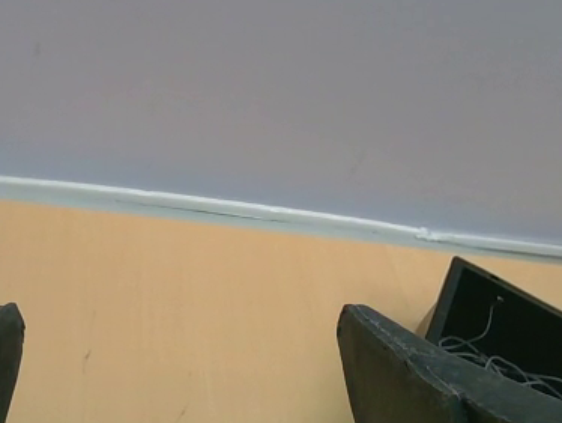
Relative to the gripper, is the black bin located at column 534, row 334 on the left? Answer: nope
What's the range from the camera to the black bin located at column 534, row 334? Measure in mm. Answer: about 458 millimeters
